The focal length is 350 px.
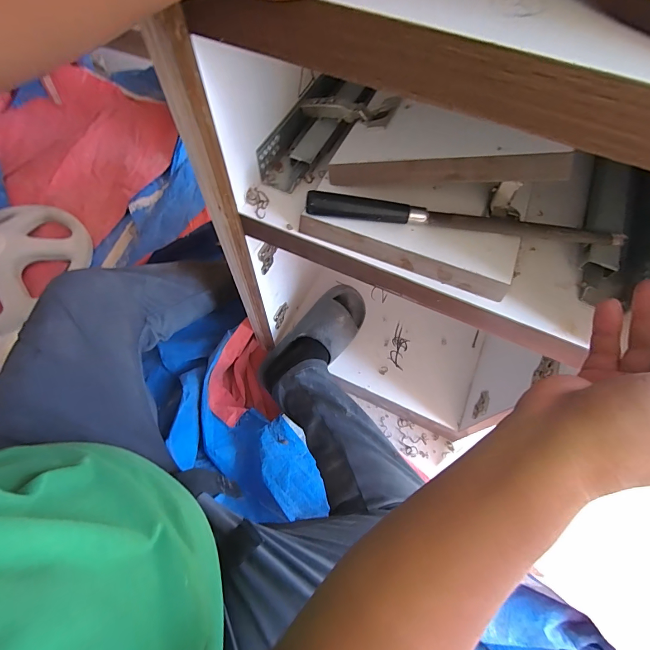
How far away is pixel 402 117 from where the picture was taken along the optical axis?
1.303ft

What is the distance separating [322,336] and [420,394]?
0.250m

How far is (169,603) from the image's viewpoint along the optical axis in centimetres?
25.0

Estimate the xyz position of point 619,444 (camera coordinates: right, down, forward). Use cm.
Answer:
(14.4, 5.8, 17.0)

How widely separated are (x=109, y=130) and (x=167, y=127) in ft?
0.637

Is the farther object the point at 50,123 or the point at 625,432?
the point at 50,123

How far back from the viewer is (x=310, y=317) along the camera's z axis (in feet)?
2.335

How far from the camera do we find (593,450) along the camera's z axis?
17.5cm

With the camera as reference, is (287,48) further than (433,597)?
Yes

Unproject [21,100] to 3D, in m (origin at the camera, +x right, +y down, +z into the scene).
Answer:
(-1.013, -0.748, 1.163)

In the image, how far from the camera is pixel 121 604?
218 mm

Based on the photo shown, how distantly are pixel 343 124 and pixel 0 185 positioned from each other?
1.181 meters

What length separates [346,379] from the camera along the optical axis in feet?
2.478

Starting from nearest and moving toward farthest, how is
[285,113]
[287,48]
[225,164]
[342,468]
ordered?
[287,48] < [225,164] < [285,113] < [342,468]

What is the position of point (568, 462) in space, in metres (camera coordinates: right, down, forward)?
(0.126, 0.071, 0.180)

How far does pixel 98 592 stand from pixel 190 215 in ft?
3.302

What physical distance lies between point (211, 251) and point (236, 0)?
2.558 feet

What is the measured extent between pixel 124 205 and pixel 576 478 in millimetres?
1225

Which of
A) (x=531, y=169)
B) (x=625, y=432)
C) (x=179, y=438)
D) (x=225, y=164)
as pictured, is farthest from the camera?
(x=179, y=438)

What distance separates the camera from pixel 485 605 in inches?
7.56

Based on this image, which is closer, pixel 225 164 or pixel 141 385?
pixel 225 164

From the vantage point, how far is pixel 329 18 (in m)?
0.202

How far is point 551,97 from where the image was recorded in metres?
0.190
